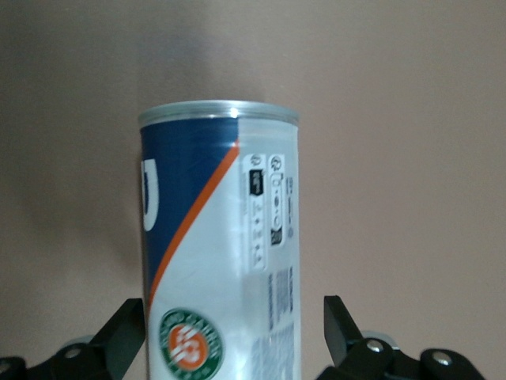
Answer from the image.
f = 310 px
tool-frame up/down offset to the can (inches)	up: 3
